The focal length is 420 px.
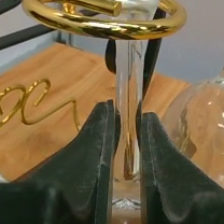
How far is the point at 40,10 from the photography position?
4.11 inches

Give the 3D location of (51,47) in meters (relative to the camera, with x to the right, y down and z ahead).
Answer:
(-0.103, -0.110, 0.714)

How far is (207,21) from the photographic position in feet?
2.140

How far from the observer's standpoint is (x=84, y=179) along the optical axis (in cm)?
8.6

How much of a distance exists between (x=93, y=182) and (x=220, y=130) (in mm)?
157

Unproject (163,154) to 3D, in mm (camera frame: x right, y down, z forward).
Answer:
(12, 10, 101)

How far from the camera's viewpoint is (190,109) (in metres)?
0.232

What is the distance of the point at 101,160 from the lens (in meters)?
0.096

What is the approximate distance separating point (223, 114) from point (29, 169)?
27.4 cm

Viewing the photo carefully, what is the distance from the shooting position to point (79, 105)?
22.26 inches

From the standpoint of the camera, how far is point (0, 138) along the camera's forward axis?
0.494m

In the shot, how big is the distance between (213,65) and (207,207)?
0.670 m

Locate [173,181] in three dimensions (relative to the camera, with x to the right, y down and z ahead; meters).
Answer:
(0.012, 0.014, 0.085)

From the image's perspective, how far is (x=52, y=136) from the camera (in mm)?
506

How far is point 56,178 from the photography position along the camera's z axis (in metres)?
0.086
